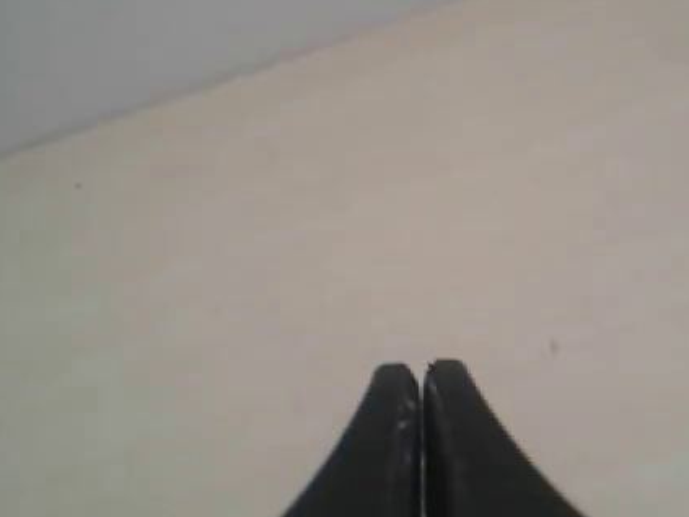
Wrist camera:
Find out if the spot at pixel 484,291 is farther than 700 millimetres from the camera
no
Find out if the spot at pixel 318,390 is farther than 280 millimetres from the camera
yes
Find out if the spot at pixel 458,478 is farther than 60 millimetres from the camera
yes
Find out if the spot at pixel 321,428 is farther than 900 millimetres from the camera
no
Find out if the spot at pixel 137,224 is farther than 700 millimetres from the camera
no
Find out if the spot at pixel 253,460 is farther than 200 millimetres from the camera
yes
